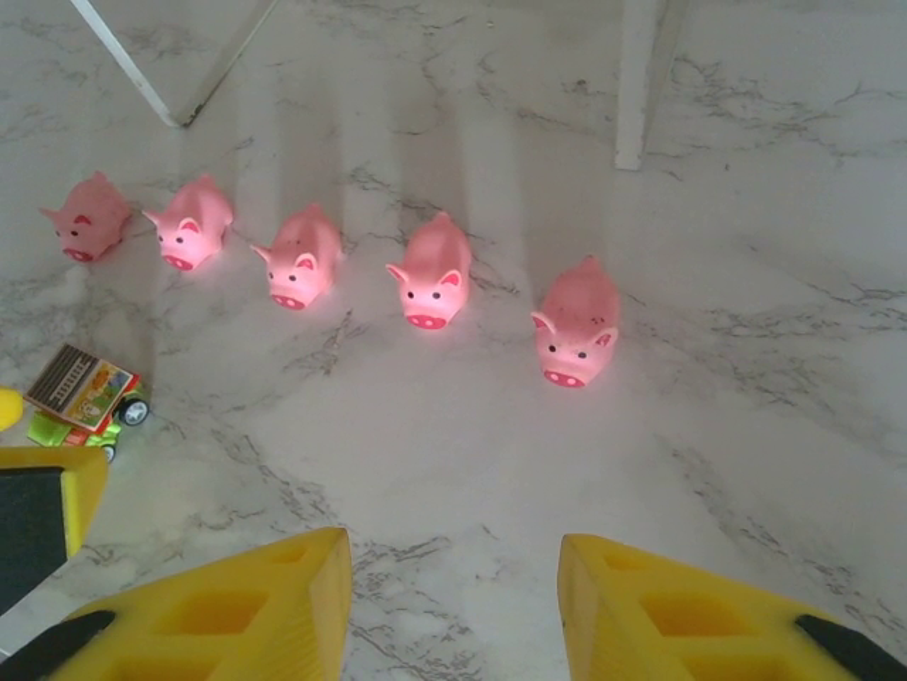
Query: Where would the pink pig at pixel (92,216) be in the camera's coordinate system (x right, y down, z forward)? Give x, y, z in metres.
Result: -0.197, -0.070, 0.302
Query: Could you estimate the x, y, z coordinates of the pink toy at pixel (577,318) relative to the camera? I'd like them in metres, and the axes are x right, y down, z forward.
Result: 0.047, -0.010, 0.209
